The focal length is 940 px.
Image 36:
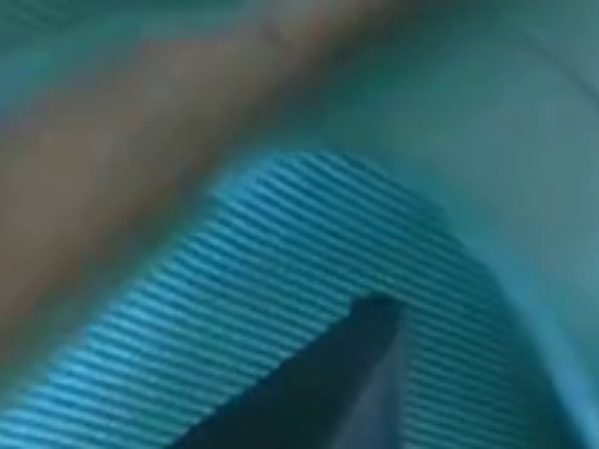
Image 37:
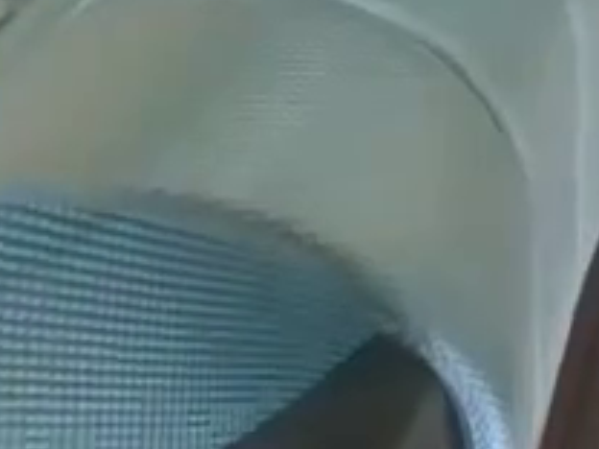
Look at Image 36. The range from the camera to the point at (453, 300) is 14.9 centimeters.
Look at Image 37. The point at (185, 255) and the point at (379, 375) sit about 2.9 centimeters from each other.
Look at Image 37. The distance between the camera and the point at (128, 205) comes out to 10.2 centimeters.
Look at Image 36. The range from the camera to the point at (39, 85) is 13.9 centimeters.
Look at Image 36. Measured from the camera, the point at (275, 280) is 14.5 centimeters away.
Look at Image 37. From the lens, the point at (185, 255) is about 10.3 centimeters away.
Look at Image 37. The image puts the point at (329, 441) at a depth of 7.1 centimeters.
